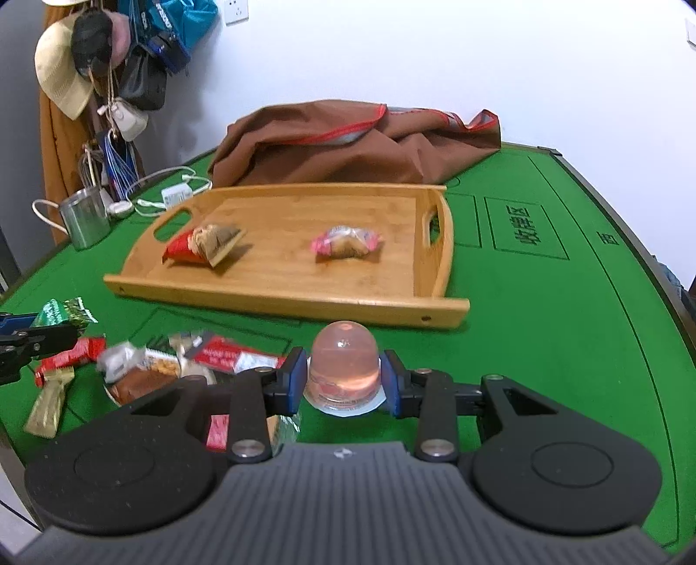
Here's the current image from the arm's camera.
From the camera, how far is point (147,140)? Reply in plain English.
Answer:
Point (147,140) sits 108.7 centimeters from the camera.
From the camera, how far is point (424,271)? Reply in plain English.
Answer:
Point (424,271) sits 27.7 centimeters from the camera.
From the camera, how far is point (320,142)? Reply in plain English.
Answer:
Point (320,142) sits 43.9 centimeters from the camera.
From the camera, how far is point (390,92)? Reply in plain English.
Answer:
Point (390,92) sits 77.1 centimeters from the camera.
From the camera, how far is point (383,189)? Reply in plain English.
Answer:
Point (383,189) sits 43.8 centimeters from the camera.
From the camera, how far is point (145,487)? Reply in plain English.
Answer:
Point (145,487) sits 3.9 centimeters from the camera.
